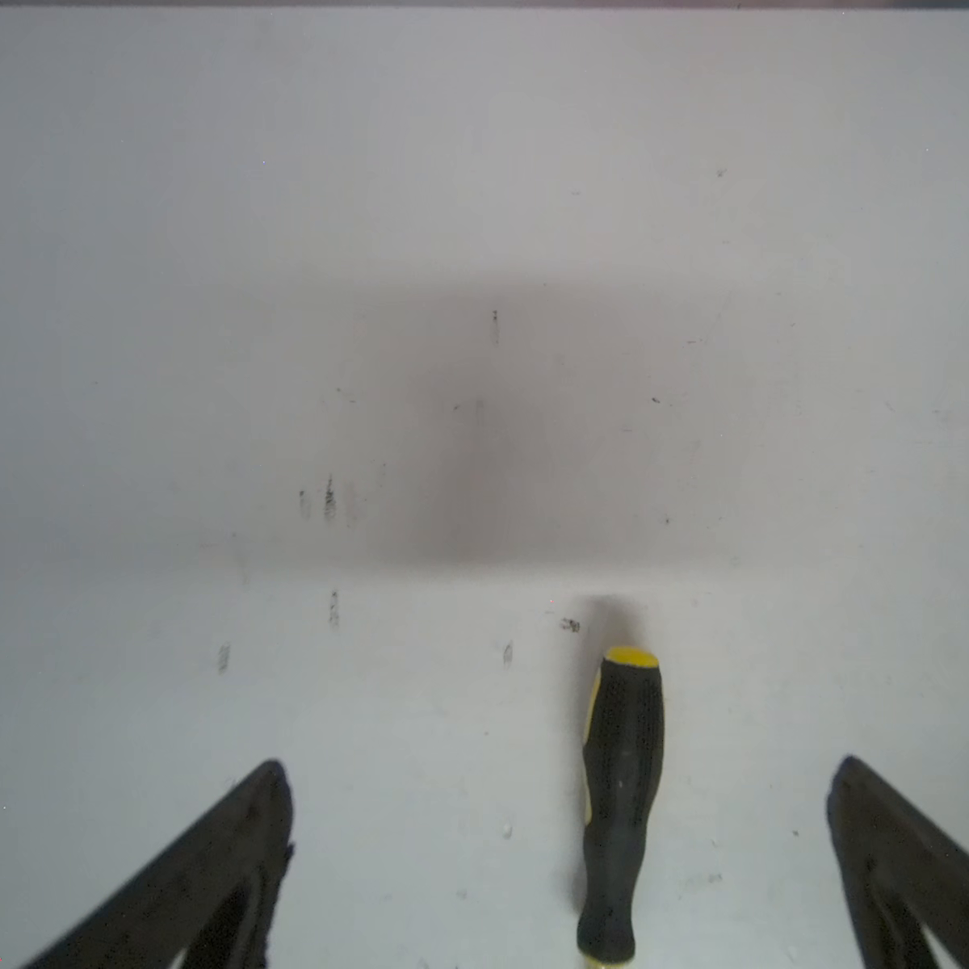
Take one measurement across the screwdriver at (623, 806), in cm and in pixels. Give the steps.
Actual span: about 2.0 cm
Opposite edges: (585, 805), (650, 808)
Apparent span = sqrt((650 - 585)^2 + (808 - 805)^2) = 65 px
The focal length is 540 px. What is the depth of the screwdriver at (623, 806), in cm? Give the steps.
Depth = focal length * actual span / apparent span = 540 * 2.0 / 65 = 16.6 cm
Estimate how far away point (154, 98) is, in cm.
23.9
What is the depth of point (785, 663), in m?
0.191
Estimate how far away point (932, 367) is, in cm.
21.5
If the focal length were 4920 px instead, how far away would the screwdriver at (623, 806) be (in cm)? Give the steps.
Depth = focal length * actual span / apparent span = 4920 * 2.0 / 65 = 151.4 cm
